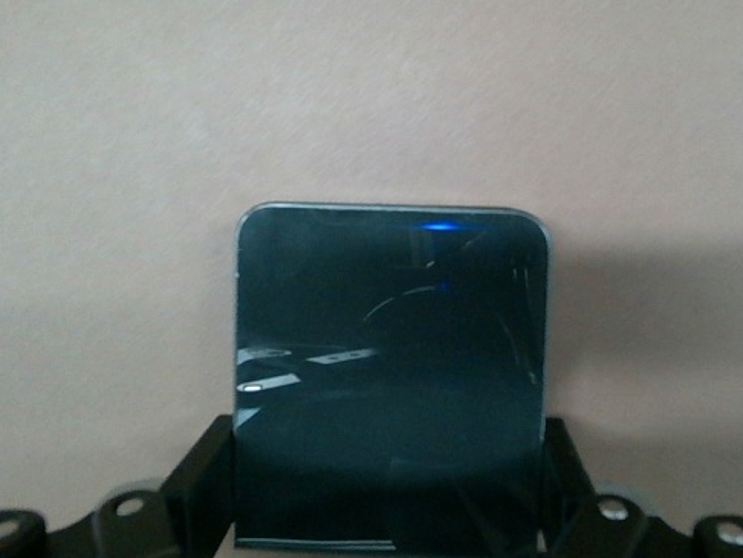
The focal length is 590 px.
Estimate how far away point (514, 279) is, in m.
0.135
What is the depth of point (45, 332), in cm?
16.4
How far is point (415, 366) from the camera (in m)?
0.136
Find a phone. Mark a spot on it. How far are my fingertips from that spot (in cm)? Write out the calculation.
Where the fingertips would meet: pixel (394, 440), depth ≈ 16.4 cm
Phone: pixel (390, 413), depth ≈ 13.6 cm
Forward = object depth − fingertip depth = 13.6 − 16.4 = -2.8 cm
Right of the fingertips ≈ 0.1 cm
Down from the fingertips ≈ -1.6 cm
Straight-line distance = √(forward² + right² + down²) = √((-2.8)² + 0.1² + (-1.6)²) = 3.2 cm
